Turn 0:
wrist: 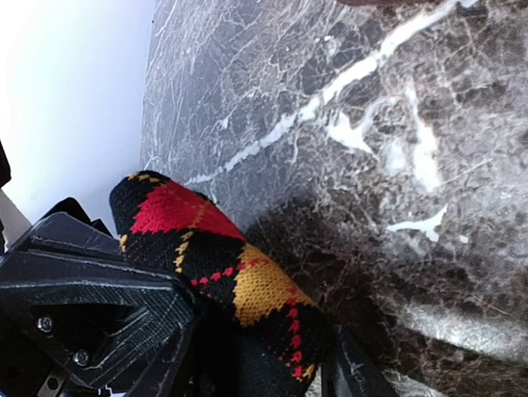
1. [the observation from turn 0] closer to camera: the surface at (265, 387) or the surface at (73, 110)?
surface at (265, 387)
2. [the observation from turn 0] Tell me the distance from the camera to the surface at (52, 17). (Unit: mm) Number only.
439
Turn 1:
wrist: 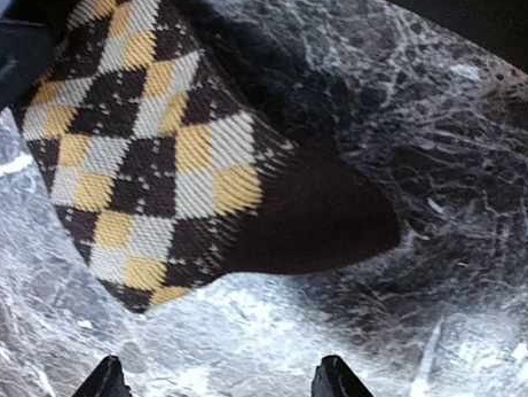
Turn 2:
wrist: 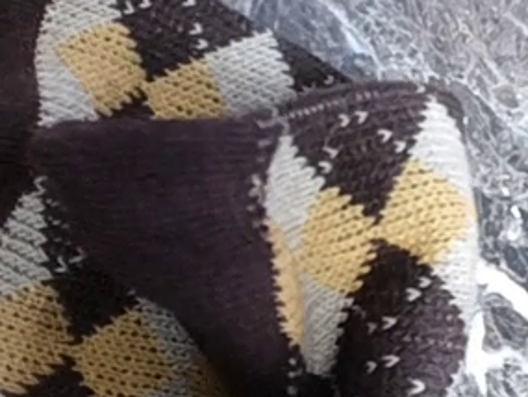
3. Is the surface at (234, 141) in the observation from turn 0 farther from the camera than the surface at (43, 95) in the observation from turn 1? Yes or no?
Yes.
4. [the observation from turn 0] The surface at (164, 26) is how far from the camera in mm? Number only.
379
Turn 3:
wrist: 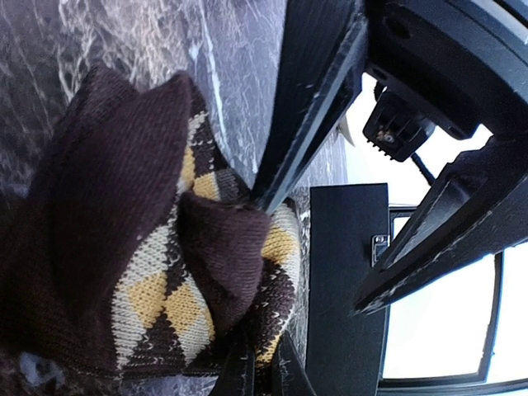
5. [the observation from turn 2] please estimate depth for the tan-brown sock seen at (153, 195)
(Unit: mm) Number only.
83
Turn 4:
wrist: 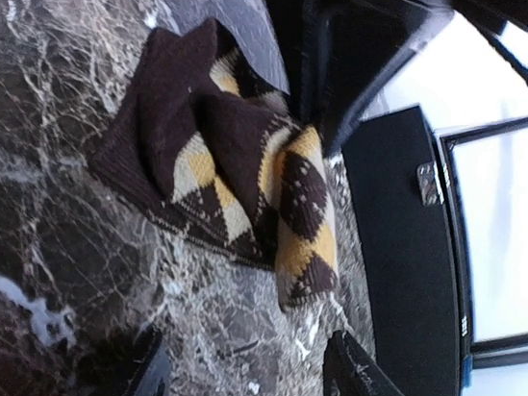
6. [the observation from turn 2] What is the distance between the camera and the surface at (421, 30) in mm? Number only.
137
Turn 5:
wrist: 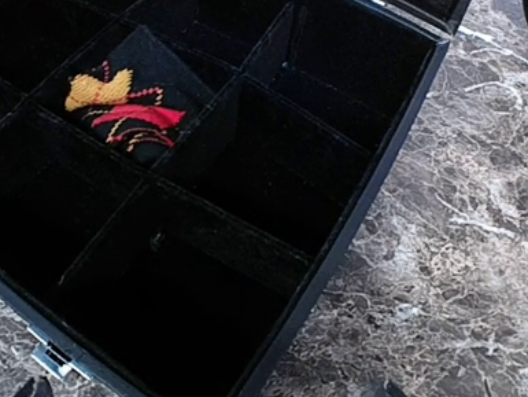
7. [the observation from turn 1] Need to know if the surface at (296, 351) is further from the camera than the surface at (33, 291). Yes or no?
No.
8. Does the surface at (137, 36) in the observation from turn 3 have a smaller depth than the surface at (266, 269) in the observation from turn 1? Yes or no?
Yes.
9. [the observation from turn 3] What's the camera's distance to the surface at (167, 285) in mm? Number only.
72
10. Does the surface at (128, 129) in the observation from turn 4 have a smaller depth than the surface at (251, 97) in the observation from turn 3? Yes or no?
Yes.
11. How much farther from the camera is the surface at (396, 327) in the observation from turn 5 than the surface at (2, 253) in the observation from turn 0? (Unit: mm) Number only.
127
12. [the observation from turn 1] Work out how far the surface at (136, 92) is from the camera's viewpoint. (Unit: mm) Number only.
120
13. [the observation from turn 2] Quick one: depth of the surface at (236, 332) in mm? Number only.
84
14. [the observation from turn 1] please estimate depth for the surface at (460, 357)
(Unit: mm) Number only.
110
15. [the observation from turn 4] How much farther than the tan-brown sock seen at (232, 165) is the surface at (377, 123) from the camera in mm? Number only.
141
